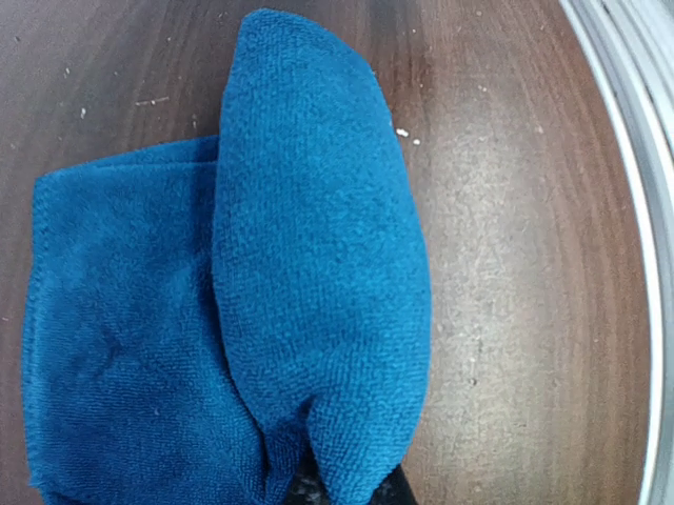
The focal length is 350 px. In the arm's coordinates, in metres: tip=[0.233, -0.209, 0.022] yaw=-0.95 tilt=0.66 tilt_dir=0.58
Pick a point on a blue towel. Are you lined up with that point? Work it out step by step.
Blue towel: pixel (228, 307)
Going straight down, the gripper lands at: (349, 446)
Error right in the picture ≈ -0.036 m
Error up in the picture ≈ 0.041 m
Picture right, in the arm's axes = (cos(yaw), sin(yaw)) = (cos(-0.95), sin(-0.95)) = (0.582, -0.813)
Picture up, in the arm's axes = (-sin(yaw), cos(yaw)) = (0.813, 0.582)
Move = error right * picture right + error up * picture up = -0.036 * (0.582, -0.813) + 0.041 * (0.813, 0.582) = (0.012, 0.053) m
New position = tip + move = (0.233, -0.209) + (0.012, 0.053) = (0.245, -0.156) m
Length of the move = sqrt(0.012^2 + 0.053^2) = 0.054 m
Lined up (within 0.02 m)? 0.054 >= 0.02, so no
